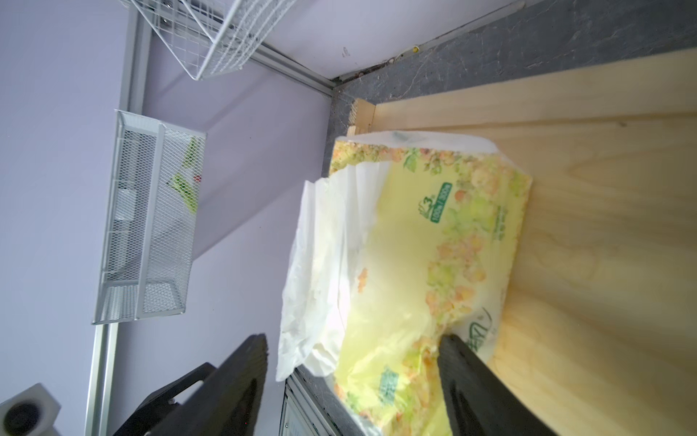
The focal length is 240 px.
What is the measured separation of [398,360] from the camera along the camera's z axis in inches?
3.49

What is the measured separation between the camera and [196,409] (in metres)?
0.063

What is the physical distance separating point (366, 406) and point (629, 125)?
132 millimetres

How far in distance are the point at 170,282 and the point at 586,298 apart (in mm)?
472

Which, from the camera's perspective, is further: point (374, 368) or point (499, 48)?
point (499, 48)

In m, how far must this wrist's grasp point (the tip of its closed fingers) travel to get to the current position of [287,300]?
0.062

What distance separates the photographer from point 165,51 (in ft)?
1.478

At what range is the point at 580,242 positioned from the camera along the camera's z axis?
3.55 inches

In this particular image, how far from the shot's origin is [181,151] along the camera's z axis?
1.235ft

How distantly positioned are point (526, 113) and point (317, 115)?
585mm

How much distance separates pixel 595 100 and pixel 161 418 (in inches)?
14.01

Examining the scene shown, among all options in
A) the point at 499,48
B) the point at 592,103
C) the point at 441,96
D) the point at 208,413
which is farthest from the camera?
the point at 499,48

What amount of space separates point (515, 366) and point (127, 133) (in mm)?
515

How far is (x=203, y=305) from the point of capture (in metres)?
0.538

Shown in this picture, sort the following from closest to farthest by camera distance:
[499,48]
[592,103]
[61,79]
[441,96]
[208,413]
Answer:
[208,413]
[592,103]
[441,96]
[499,48]
[61,79]

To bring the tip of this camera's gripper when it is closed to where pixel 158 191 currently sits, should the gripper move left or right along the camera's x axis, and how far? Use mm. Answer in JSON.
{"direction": "left", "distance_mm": 289}

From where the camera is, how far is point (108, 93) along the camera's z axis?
415 millimetres

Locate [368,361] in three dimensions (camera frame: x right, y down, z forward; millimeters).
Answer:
(8, 55, 96)

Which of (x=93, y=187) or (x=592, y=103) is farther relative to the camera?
(x=93, y=187)

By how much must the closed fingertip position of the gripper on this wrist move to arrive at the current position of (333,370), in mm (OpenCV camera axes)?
(-8, 17, 17)

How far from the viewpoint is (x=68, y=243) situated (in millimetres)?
405

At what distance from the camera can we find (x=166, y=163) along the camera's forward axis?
0.372 metres

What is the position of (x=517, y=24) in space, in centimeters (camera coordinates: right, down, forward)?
(20.8, -21.6, 30.1)

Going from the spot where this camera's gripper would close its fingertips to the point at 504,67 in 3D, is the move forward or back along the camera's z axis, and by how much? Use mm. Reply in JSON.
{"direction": "forward", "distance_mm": 213}

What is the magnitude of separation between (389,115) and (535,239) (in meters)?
0.114

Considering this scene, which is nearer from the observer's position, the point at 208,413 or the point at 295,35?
the point at 208,413

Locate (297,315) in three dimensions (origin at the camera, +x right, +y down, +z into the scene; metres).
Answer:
(-0.029, 0.055, 0.139)
